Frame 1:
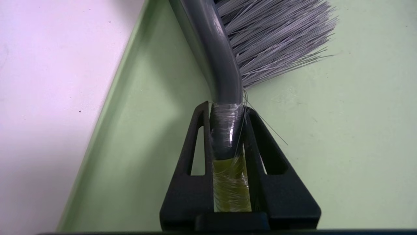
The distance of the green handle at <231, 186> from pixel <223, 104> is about 5 centimeters.
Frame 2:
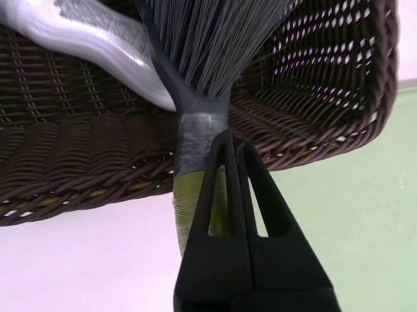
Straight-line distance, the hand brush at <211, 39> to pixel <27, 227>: 20 centimeters.
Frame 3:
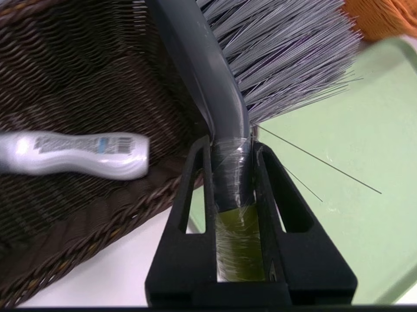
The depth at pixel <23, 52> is 25 centimeters.
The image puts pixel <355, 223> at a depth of 34 centimeters.
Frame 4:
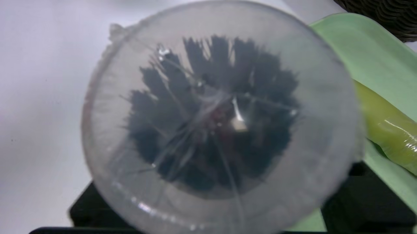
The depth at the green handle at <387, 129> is 15 centimeters.
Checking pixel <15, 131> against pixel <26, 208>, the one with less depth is pixel <26, 208>.
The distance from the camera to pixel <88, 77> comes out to 23 centimeters.
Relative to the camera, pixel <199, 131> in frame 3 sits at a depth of 31 centimeters.
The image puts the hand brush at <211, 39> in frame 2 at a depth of 12 centimeters.
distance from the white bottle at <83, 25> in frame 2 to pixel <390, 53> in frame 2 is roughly 17 centimeters
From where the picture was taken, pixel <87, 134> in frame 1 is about 14 centimeters away.
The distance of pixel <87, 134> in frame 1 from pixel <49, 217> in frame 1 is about 6 centimeters.
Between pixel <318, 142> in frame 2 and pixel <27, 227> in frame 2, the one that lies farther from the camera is pixel <27, 227> in frame 2.
